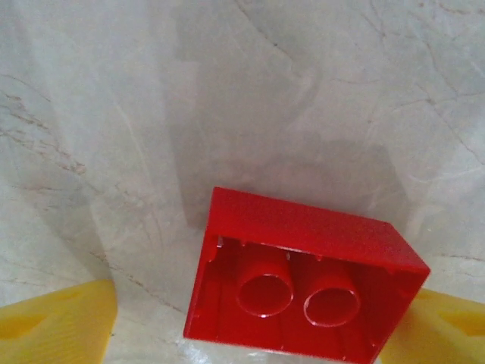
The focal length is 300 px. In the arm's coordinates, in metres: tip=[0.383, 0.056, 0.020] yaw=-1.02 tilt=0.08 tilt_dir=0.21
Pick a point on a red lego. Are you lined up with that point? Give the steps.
Red lego: pixel (270, 287)
Spot straight below the gripper: (240, 295)
Error right in the picture ≈ 0.007 m
Error up in the picture ≈ 0.018 m
Picture right, in the arm's axes = (cos(yaw), sin(yaw)) = (cos(-1.02), sin(-1.02)) = (0.523, -0.852)
Picture up, in the arm's axes = (-sin(yaw), cos(yaw)) = (0.852, 0.523)
Move = error right × picture right + error up × picture up = 0.007 × (0.523, -0.852) + 0.018 × (0.852, 0.523) = (0.019, 0.003) m
New position = tip + move = (0.383, 0.056) + (0.019, 0.003) = (0.402, 0.059) m
Length of the move = √(0.019² + 0.003²) = 0.019 m
Lined up (within 0.02 m)? 0.019 < 0.02, so yes
